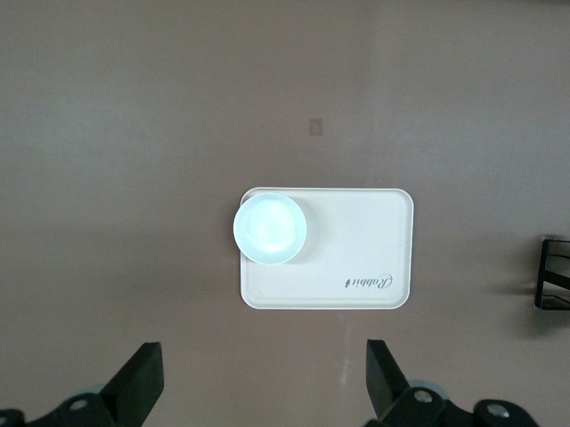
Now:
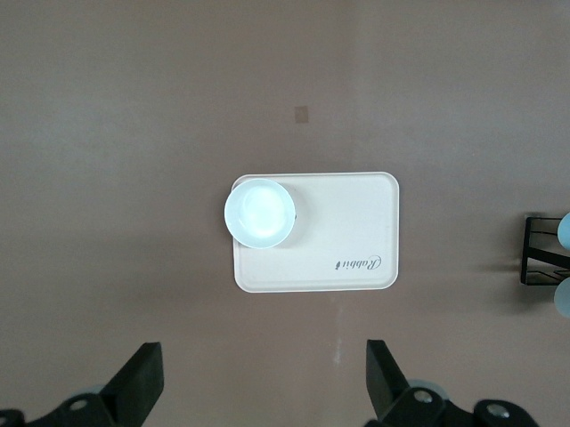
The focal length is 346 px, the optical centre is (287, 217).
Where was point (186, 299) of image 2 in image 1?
[190, 313]
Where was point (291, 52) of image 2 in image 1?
[307, 62]
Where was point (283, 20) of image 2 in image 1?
[300, 30]
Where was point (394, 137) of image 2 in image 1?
[410, 153]
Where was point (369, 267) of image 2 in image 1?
[379, 286]
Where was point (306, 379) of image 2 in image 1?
[311, 399]
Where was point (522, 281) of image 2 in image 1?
[537, 305]
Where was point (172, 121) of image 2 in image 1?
[182, 129]
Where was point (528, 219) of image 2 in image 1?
[545, 241]
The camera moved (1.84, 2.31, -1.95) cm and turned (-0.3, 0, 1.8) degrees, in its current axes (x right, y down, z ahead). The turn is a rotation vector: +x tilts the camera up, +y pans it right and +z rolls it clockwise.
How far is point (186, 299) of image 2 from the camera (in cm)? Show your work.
Match in image 1: (190, 313)
Lens distortion: small
Without the rotation = (190, 313) rotated by (0.3, 0, -1.8) degrees = (193, 314)
Shift in y = 314 - 299 = 15 px
Pixels from centre = 314 - 217 = 97 px
Depth = (focal length · move down - pixels from centre · move ahead) / shift = (346 · 2.31 - 97 · (-1.95)) / 15 = (799.26 - (-189.15)) / 15 = 988.41 / 15 = 65.9 cm
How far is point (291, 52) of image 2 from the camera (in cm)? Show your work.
Match in image 1: (307, 62)
Lens distortion: small
Without the rotation = (307, 62) rotated by (0.3, 0, -1.8) degrees = (302, 59)
Shift in x = 302 - 291 = 11 px
Pixels from centre = 302 - 287 = 15 px
Depth = (focal length · move right - pixels from centre · move ahead) / shift = (346 · 1.84 - 15 · (-1.95)) / 11 = (636.64 - (-29.25)) / 11 = 665.89 / 11 = 60.5 cm
